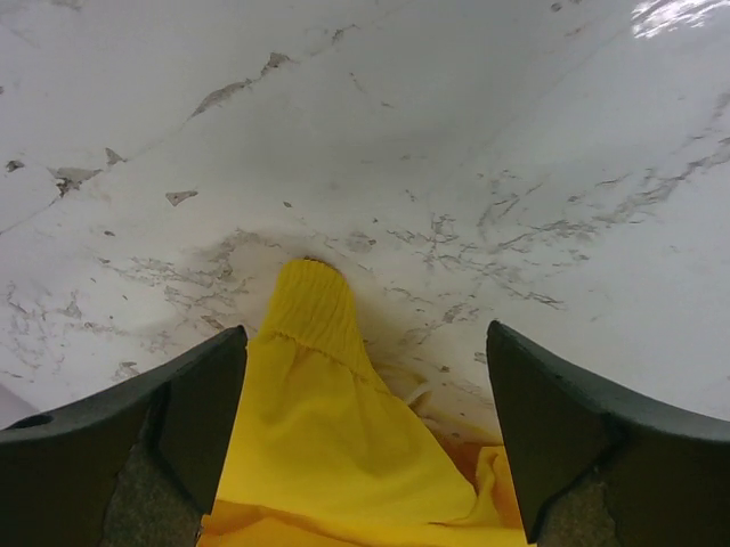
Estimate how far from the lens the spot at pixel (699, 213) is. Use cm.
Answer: 16
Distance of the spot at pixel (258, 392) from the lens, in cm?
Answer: 17
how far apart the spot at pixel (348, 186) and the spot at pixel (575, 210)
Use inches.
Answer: 4
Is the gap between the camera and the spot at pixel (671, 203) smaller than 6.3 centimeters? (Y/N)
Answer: N
